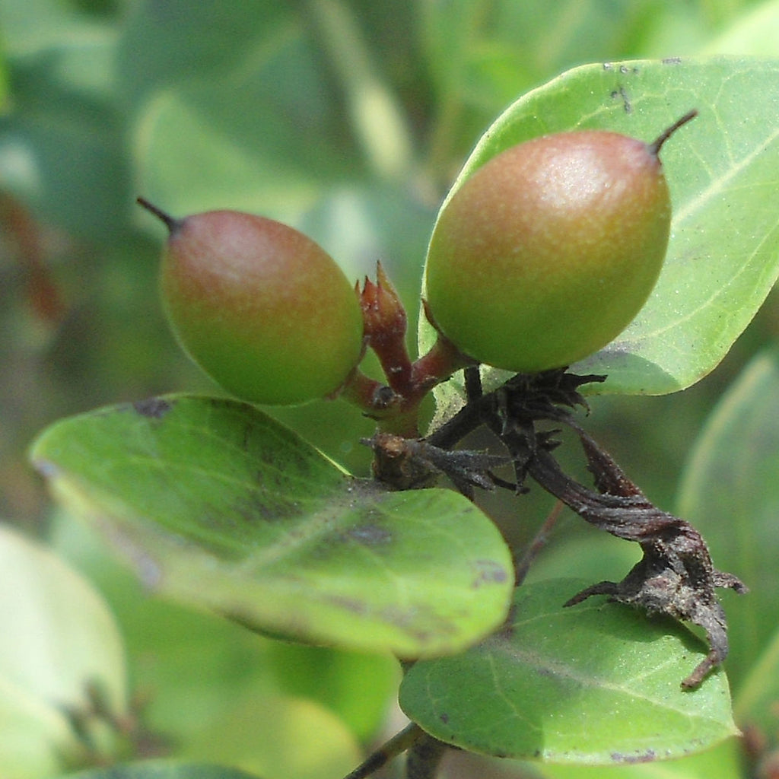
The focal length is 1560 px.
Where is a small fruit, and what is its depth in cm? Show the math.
Pixel: (549, 249)
Edge pixels: (451, 341), (694, 111)
Span in the image = √((694 - 451)² + (341 - 111)²) = 335 px
Real span ≈ 2.1 cm
Distance = focal length · real span / span in the image = 1560 · 2.1 / 335 = 9.8 cm
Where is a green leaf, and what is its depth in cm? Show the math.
Pixel: (278, 529)
Edge pixels: (36, 443), (503, 611)
Span in the image = √((503 - 36)² + (611 - 443)²) = 496 px
Real span ≈ 3.1 cm
Distance = focal length · real span / span in the image = 1560 · 3.1 / 496 = 9.8 cm
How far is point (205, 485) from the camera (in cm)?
10.1
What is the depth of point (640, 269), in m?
0.099
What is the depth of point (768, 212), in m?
0.120
